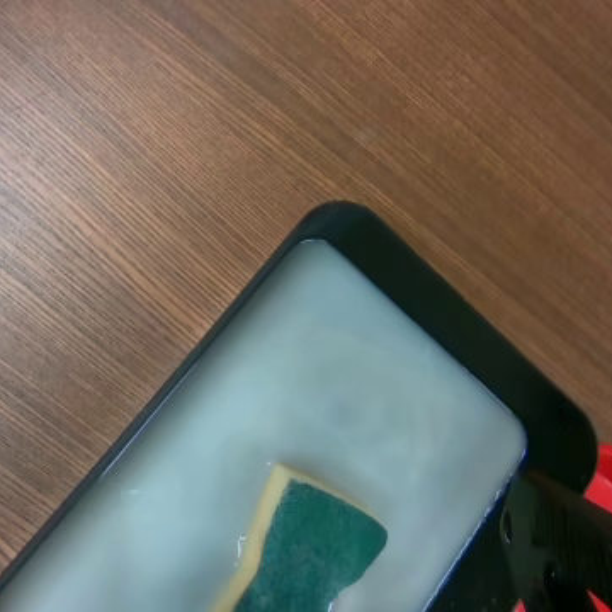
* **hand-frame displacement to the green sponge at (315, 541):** 38 mm right / 125 mm down / 100 mm forward.
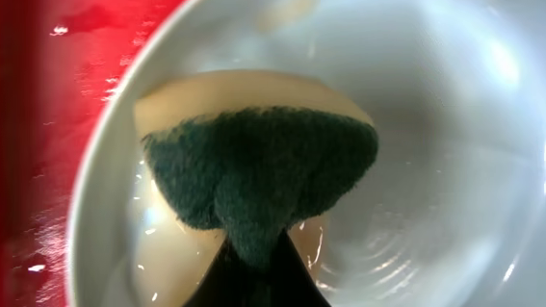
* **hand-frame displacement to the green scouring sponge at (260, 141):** 1 mm right / 39 mm up / 7 mm back.
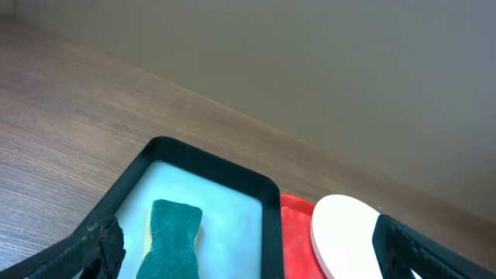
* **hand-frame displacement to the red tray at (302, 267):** 68 mm right / 207 mm down / 139 mm forward.
